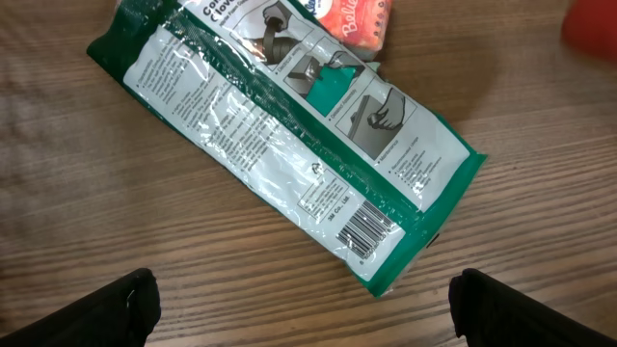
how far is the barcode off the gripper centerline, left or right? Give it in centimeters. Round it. Right: 4 cm
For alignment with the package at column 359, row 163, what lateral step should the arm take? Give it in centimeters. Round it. Right: 4 cm
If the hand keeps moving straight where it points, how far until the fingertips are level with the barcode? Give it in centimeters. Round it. 12 cm
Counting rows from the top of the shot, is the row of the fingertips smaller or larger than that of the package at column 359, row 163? Larger
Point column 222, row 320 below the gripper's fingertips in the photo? Yes
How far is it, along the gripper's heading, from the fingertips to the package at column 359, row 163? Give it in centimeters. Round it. 13 cm
